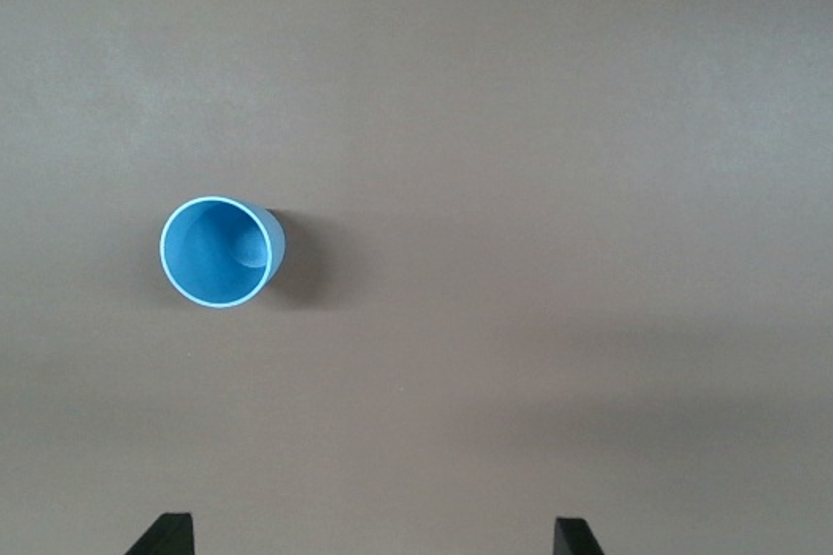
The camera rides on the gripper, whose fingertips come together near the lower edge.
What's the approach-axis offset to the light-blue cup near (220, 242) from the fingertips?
36.8 centimeters
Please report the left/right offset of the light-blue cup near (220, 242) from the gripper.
Left by 15.5 centimeters
